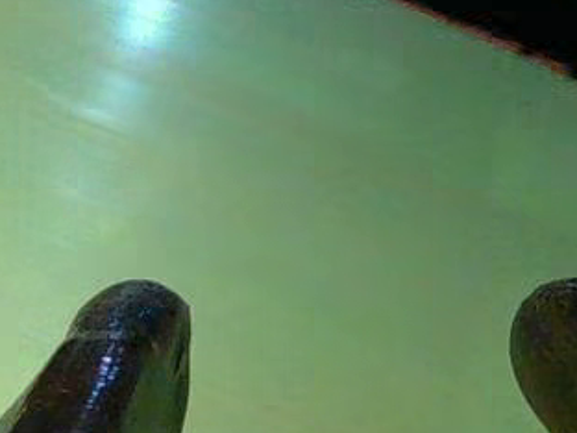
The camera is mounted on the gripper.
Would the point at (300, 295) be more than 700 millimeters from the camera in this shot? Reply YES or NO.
NO

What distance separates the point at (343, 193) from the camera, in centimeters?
The point at (343, 193) sits about 38.3 centimeters away.

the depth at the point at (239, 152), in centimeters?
38.8 centimeters from the camera.

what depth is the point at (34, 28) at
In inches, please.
Depth: 17.1 inches.

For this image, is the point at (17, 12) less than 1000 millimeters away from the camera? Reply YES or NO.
YES

